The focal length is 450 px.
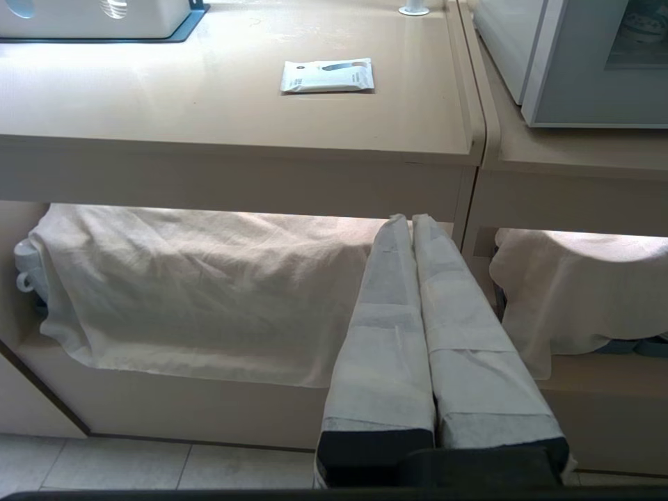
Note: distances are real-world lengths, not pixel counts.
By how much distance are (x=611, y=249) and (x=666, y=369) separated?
1.003 ft

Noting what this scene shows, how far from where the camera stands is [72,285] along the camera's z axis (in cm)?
90.3

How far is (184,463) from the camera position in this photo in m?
1.16

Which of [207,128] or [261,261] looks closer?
[207,128]

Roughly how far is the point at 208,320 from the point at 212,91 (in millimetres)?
450

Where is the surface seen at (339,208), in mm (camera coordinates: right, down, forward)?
(8, -52, 559)

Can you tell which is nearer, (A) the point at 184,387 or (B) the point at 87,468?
(A) the point at 184,387

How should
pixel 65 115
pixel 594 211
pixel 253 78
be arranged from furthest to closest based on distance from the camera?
pixel 253 78
pixel 65 115
pixel 594 211

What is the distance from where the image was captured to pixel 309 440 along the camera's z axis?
3.570 ft

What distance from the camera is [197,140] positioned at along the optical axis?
52.2cm

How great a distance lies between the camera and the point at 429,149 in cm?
49.2

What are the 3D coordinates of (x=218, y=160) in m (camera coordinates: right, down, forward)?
(-0.131, -0.103, 0.530)

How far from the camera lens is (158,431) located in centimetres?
114.5

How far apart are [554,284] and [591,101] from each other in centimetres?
37.6

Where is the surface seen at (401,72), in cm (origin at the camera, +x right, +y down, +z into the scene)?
(9.6, -25.1, 63.8)

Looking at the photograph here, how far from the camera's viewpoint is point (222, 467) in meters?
1.14

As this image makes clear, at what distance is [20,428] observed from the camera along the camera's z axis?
1186 millimetres

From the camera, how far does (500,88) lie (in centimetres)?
58.7

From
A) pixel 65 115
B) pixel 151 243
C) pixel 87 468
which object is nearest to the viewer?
pixel 65 115

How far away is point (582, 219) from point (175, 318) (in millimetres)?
734

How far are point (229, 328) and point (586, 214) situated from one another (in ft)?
2.14

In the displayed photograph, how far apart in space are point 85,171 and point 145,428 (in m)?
0.79

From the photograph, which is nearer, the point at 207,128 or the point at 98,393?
the point at 207,128
